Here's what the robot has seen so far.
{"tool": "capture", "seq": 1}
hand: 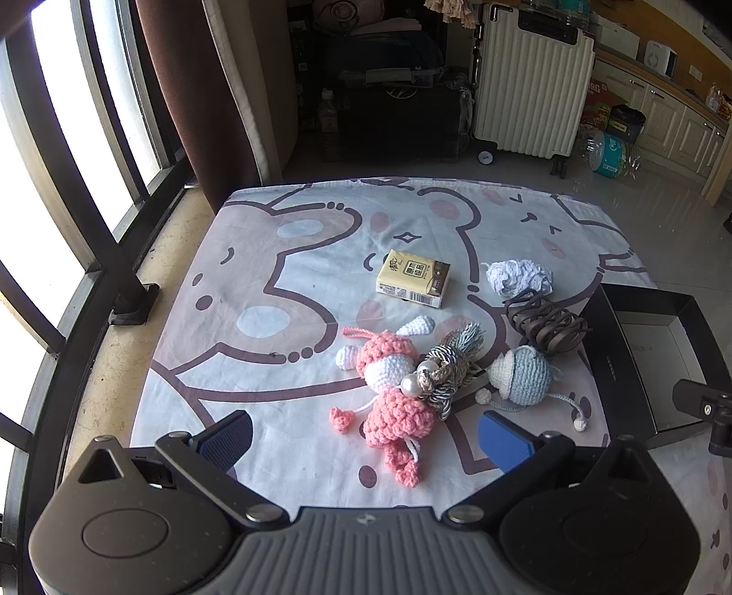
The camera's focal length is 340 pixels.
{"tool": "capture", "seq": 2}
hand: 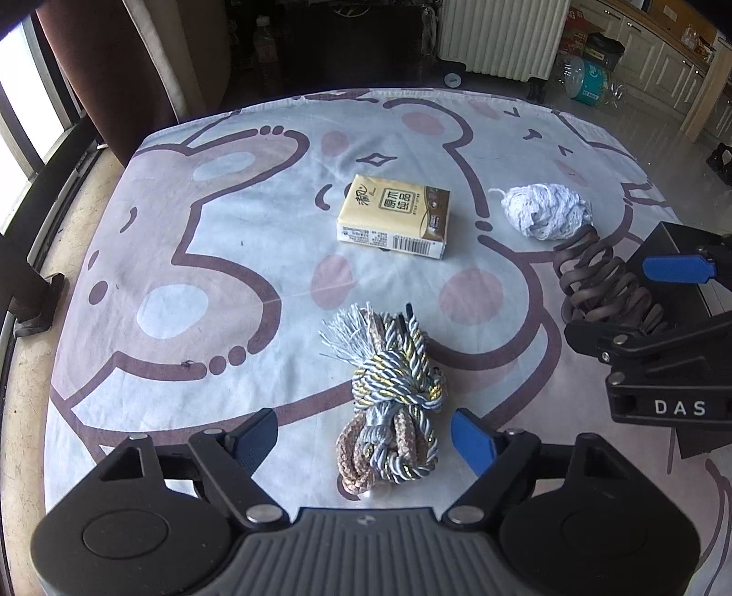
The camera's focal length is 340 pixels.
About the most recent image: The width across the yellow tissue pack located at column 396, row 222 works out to seven centimetres.
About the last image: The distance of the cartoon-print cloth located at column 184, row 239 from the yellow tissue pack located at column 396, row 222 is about seventeen centimetres.
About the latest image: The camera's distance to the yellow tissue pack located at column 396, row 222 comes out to twenty-two centimetres.
